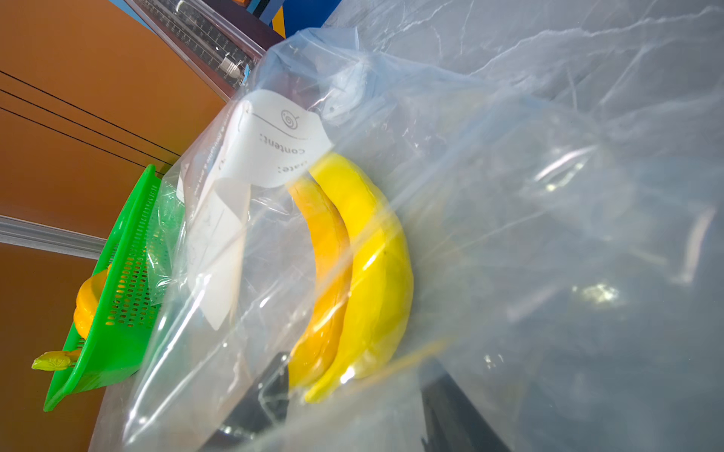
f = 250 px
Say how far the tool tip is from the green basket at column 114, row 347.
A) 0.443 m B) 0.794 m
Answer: A
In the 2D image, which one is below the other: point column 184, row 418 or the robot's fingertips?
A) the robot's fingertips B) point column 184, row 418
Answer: B
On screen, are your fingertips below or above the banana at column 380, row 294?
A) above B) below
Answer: B
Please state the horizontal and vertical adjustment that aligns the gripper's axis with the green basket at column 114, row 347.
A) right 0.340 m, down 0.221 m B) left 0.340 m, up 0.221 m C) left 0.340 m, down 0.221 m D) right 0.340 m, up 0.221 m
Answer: C
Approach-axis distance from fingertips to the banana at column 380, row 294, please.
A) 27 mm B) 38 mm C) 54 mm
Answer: B
